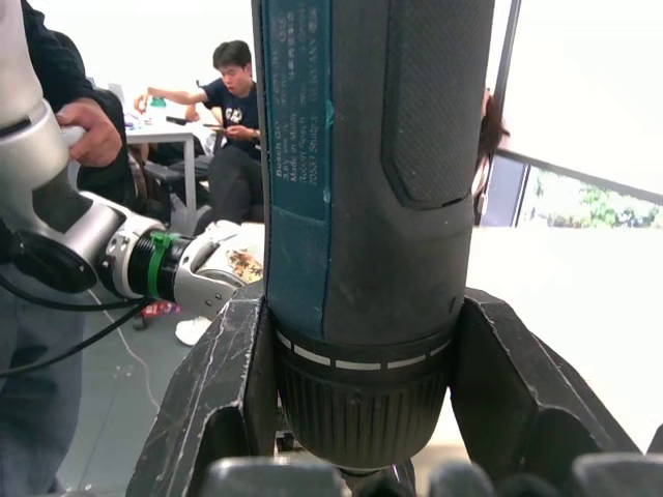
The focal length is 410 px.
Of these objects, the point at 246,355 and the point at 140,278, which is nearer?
the point at 246,355

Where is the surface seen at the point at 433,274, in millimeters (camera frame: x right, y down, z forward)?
(17, 5, 67)

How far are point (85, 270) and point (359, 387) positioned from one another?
300 mm

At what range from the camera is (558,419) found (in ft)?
0.187

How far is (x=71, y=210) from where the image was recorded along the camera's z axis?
11.77 inches

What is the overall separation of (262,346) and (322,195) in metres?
0.028

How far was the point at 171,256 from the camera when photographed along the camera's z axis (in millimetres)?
310

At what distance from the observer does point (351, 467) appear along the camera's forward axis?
0.272 feet

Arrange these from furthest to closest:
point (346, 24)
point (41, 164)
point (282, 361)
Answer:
1. point (41, 164)
2. point (282, 361)
3. point (346, 24)

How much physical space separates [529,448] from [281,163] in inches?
2.28

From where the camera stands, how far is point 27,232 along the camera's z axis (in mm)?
288

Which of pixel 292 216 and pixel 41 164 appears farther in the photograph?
pixel 41 164

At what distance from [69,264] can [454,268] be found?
314 mm

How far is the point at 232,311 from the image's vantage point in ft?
0.250

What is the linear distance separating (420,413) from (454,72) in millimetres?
62

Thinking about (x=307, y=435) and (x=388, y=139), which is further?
(x=307, y=435)

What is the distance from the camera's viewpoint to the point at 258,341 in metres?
0.067

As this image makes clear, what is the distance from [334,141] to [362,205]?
0.010 metres

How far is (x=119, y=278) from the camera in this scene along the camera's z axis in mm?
311

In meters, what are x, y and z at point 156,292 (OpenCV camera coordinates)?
(-0.138, 0.036, 0.317)

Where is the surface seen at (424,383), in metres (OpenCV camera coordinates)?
(0.017, 0.026, 0.076)

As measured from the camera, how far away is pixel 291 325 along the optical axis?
7.2 cm

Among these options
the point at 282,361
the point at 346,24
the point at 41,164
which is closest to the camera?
the point at 346,24
